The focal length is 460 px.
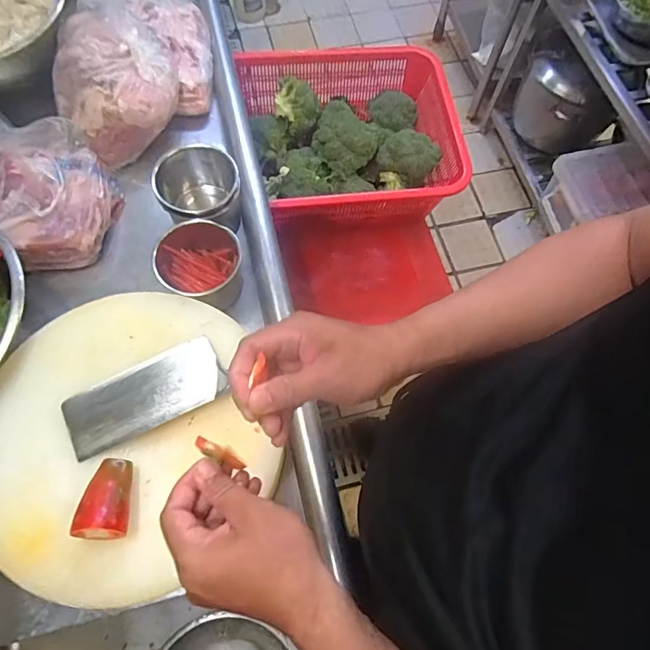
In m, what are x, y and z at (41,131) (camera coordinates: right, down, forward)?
(-0.432, -0.295, 0.703)

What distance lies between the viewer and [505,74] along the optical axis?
161.2 centimetres

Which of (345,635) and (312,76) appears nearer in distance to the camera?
(345,635)

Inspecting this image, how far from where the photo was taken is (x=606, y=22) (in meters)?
1.206

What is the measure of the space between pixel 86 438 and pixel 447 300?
0.443 metres

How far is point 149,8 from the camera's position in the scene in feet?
2.735

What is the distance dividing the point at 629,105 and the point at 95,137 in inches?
47.66

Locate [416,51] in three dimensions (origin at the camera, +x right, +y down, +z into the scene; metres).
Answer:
(0.191, -0.570, 0.963)

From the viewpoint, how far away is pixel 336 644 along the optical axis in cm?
29.4

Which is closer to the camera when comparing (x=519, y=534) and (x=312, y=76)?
(x=519, y=534)

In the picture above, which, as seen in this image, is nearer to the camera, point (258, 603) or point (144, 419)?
point (258, 603)

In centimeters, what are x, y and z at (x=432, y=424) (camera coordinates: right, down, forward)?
(8.1, 7.5, 34.8)

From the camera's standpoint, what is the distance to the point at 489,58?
163.8cm

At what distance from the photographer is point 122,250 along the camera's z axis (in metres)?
0.726

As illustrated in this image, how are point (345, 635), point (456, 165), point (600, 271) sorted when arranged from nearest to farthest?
1. point (345, 635)
2. point (600, 271)
3. point (456, 165)

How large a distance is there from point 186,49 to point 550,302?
0.752 metres

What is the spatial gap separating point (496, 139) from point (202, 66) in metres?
1.381

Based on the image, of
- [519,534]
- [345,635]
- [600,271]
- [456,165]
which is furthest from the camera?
[456,165]

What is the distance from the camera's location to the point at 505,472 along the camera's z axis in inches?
11.20

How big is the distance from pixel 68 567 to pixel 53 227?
0.445 metres

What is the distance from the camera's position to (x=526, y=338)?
1.271 ft

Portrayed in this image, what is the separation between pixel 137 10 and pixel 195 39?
0.129 meters

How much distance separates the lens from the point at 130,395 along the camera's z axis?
1.843 feet
